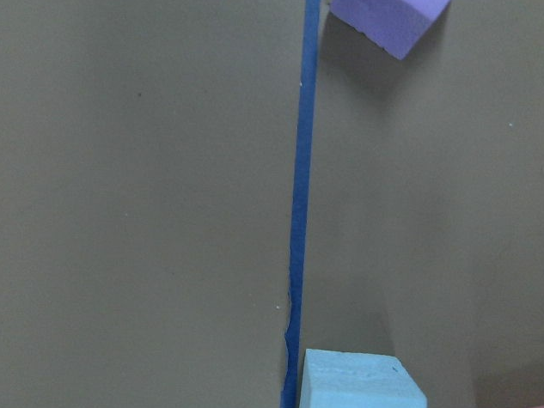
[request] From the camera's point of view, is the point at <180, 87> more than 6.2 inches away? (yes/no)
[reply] yes
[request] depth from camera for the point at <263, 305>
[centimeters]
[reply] 25.0 centimeters
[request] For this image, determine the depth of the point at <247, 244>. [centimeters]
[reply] 24.9 centimeters
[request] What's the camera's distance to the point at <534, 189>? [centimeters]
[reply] 24.6 centimeters
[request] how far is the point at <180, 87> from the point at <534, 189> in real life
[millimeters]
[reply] 229 millimeters
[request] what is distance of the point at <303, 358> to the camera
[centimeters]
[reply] 25.2 centimeters
